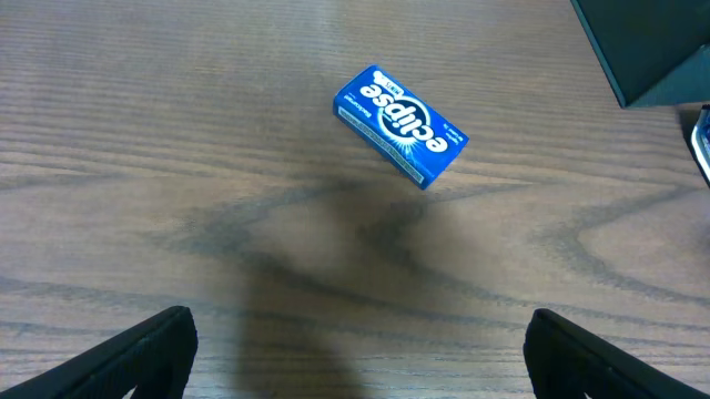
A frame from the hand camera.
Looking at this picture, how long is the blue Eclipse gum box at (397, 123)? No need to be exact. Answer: 8 centimetres
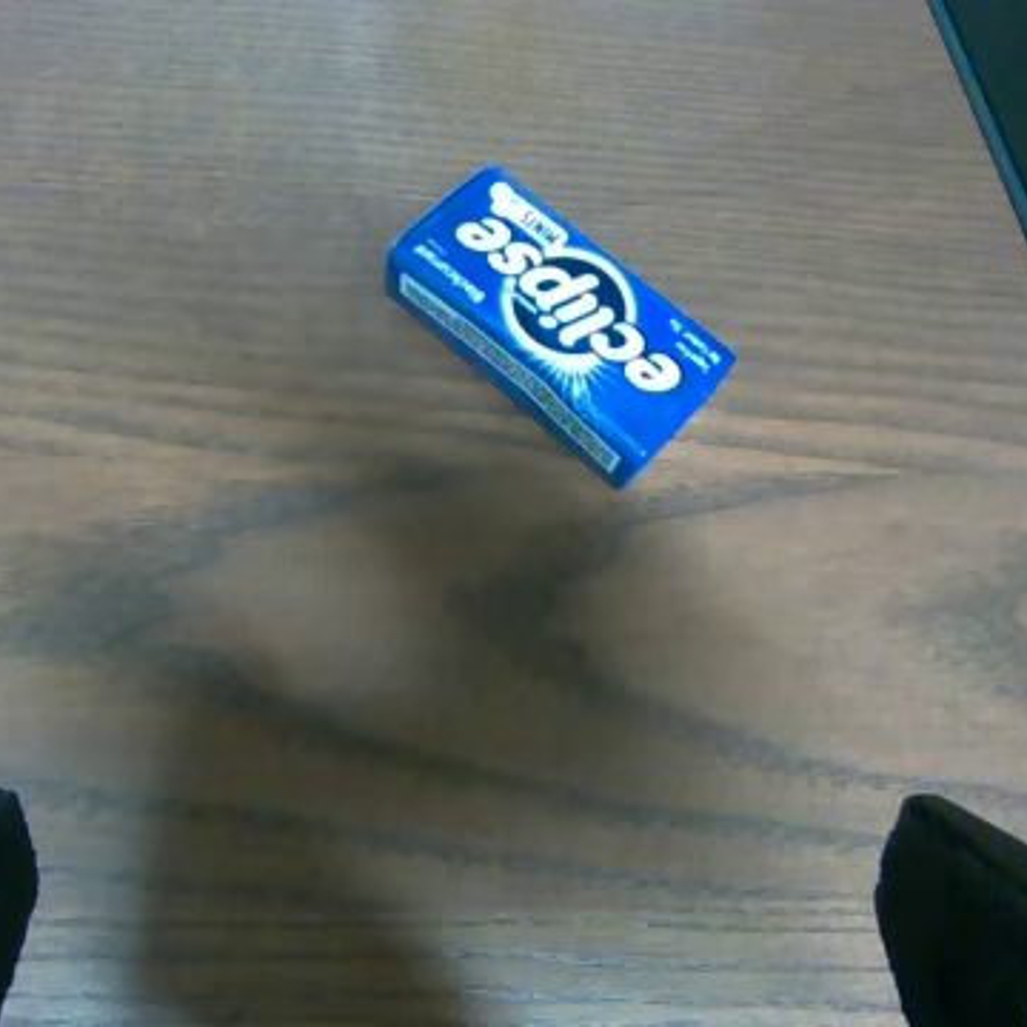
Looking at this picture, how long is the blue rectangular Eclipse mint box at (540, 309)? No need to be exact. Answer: 8 centimetres
